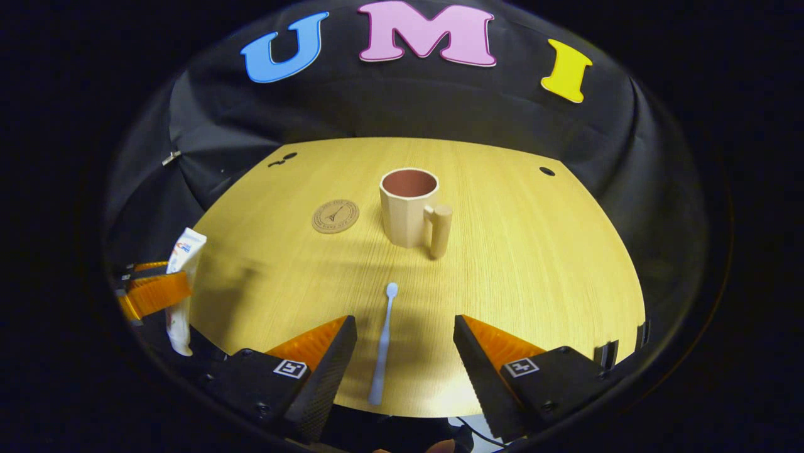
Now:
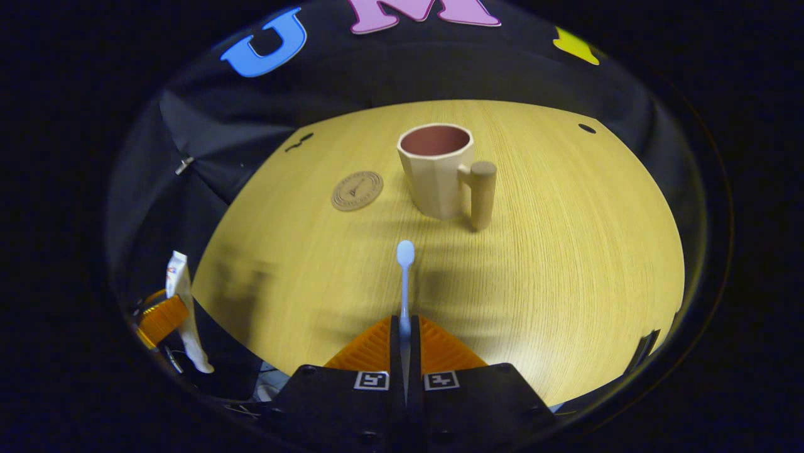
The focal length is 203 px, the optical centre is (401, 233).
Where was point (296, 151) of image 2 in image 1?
[279, 168]
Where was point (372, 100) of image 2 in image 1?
[357, 130]
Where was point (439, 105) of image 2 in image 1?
[416, 143]
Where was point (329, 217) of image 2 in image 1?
[309, 236]
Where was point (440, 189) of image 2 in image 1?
[408, 223]
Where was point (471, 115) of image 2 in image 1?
[443, 157]
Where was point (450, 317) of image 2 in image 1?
[408, 326]
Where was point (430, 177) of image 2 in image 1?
[402, 213]
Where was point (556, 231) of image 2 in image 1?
[501, 261]
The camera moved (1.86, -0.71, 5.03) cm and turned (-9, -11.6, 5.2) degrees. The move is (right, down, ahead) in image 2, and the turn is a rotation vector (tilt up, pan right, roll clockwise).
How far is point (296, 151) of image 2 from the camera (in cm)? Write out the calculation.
Same point in image 1: (279, 168)
Lens distortion: too large to triangulate
Depth by eye ≈ 50.4 cm
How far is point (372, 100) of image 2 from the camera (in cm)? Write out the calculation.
Same point in image 1: (357, 130)
Lens distortion: too large to triangulate
Depth by eye ≈ 50.8 cm
